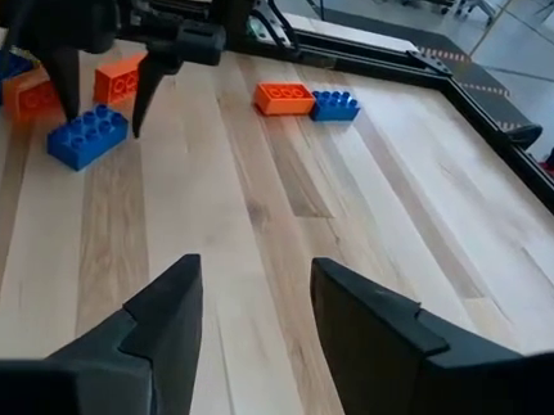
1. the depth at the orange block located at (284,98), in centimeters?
Along the camera's viewing axis, the orange block located at (284,98) is 46.8 cm out.
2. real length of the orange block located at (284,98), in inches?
The estimated length of the orange block located at (284,98) is 2.8 in.
